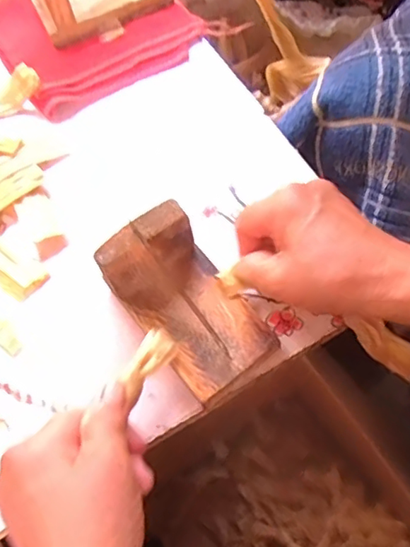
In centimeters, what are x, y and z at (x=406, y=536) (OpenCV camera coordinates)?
(22.5, 29.5, 59.9)

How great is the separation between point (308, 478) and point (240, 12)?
0.600m

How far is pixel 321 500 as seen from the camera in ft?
2.234

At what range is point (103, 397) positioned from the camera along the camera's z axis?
0.296m

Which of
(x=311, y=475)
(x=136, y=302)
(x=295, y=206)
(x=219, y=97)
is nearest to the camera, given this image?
(x=295, y=206)

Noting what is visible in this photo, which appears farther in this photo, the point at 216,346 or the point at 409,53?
the point at 409,53

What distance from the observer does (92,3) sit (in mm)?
481

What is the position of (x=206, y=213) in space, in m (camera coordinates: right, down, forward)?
(0.001, -0.043, 0.405)

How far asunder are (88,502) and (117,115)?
30.9 centimetres

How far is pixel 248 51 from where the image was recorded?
75.7cm

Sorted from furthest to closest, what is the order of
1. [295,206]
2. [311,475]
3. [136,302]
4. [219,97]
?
[311,475] > [219,97] > [136,302] > [295,206]

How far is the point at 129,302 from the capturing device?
1.157 ft

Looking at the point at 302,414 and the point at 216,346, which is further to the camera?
the point at 302,414

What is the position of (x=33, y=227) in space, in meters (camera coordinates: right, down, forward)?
(-0.123, -0.033, 0.407)

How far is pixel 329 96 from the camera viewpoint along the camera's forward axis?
0.457 m

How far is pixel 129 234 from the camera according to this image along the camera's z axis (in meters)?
0.335

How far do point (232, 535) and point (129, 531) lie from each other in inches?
19.76

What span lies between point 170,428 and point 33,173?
0.705 feet

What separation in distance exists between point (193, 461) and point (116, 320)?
0.431 m

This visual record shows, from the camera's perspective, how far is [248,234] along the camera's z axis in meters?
0.342

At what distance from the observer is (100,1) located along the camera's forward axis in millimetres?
481

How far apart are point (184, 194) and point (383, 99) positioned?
17.9 centimetres

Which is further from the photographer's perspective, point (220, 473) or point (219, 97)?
point (220, 473)
